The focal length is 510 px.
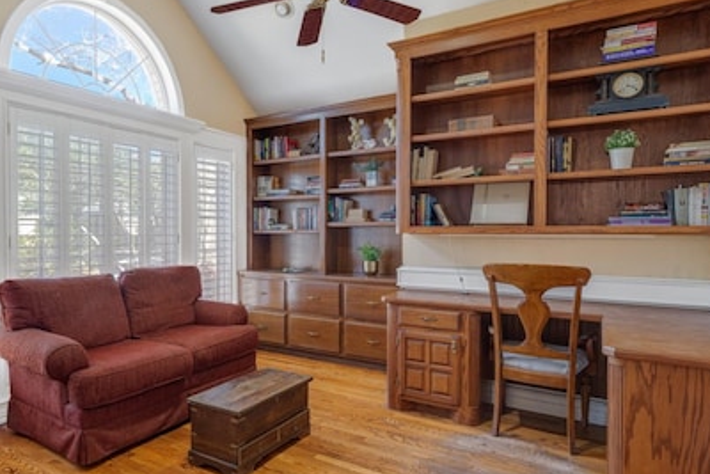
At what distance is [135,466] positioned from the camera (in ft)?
8.20

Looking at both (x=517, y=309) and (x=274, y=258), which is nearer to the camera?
(x=517, y=309)

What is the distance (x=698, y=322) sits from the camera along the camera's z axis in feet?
9.21

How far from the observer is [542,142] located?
11.2 feet

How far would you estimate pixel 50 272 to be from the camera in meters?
3.22

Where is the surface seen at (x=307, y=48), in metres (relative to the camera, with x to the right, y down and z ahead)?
(-0.44, -1.65, 4.49)

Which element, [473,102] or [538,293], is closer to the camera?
[538,293]

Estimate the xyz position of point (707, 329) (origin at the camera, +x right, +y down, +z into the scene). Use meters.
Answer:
(1.59, 0.43, 2.62)

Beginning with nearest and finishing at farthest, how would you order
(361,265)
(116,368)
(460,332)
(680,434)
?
1. (680,434)
2. (116,368)
3. (460,332)
4. (361,265)

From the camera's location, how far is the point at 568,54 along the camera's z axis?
11.8 feet

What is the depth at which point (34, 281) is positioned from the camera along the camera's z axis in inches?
114

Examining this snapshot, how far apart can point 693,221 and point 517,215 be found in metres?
0.94

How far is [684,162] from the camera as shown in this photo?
319 cm

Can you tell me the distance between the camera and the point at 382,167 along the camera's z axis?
15.9 ft

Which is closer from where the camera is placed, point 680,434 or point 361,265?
point 680,434

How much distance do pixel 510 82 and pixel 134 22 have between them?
294cm

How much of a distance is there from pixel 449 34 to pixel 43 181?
2939 millimetres

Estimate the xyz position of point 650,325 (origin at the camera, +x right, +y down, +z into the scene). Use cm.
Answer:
(140, 43, 271)

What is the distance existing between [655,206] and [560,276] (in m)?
0.92

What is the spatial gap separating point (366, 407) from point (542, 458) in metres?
1.11

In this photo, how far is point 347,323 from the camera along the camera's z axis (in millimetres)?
4496

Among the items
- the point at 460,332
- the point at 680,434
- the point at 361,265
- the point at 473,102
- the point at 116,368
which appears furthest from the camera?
the point at 361,265

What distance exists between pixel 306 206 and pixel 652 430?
3.69 meters
